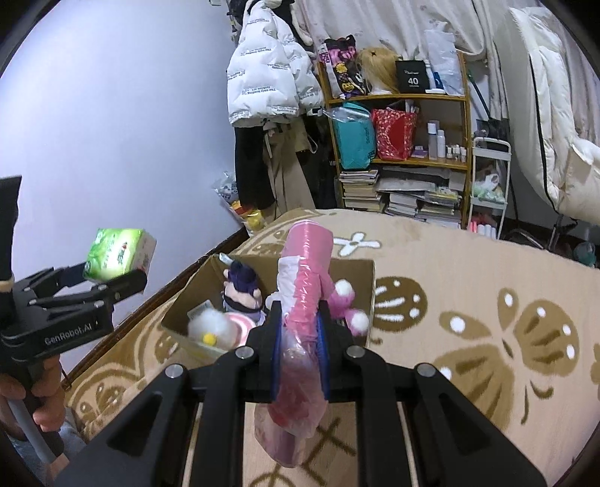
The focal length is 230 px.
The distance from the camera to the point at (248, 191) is 115 centimeters.
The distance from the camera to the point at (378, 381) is 6 centimeters.
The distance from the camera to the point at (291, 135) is 108 centimeters.
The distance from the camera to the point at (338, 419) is 21 centimeters.
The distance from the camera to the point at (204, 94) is 101 centimeters.
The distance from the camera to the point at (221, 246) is 136 centimeters.
